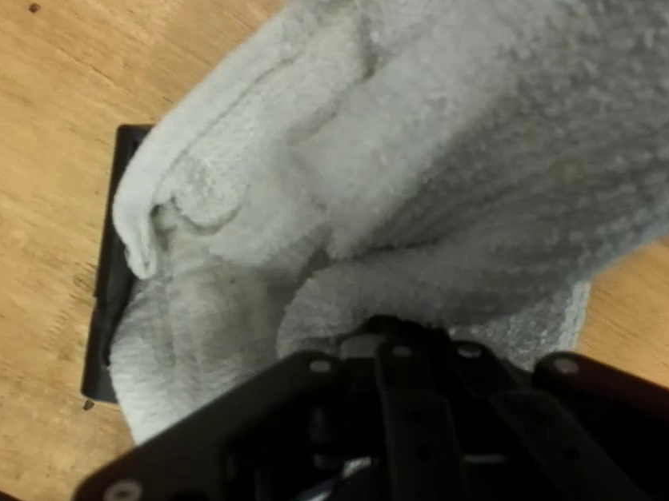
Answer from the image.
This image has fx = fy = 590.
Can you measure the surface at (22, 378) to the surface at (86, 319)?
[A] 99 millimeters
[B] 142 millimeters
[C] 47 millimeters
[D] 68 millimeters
C
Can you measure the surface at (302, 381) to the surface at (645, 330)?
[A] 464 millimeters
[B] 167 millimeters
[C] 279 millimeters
C
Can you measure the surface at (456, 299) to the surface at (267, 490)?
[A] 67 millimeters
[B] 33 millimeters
A
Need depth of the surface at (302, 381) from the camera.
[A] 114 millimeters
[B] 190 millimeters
A
